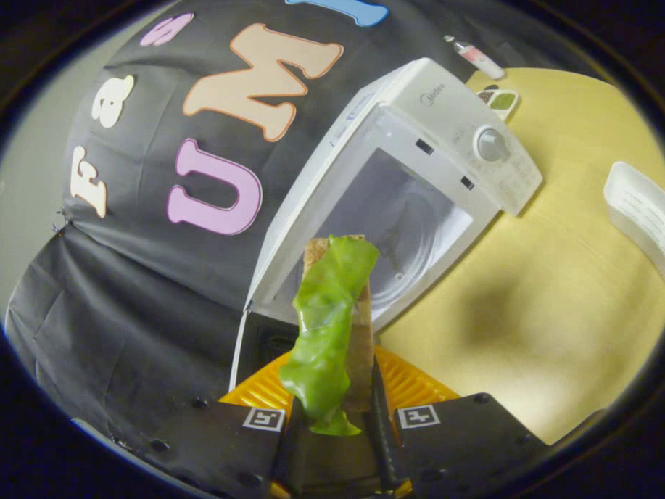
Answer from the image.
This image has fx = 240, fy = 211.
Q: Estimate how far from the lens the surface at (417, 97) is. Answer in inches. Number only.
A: 6.5
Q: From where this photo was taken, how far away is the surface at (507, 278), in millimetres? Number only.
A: 250
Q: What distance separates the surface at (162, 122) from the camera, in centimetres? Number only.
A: 42.3
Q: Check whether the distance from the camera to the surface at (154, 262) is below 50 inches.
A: yes
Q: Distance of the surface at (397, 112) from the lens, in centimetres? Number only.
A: 18.2
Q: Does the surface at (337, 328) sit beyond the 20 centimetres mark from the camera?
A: no
